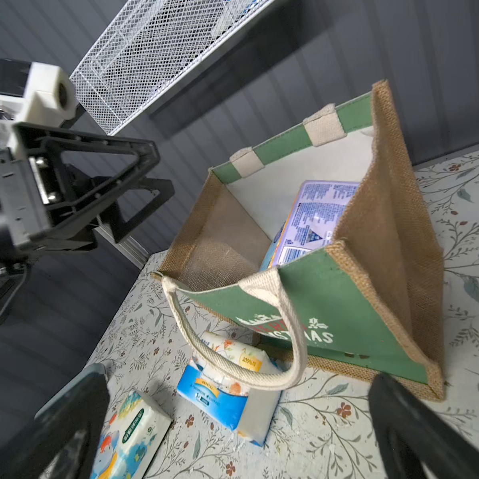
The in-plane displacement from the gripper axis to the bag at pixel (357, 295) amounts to 3.3 inches right and 1.4 inches down.
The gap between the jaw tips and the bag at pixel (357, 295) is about 5.1 inches.
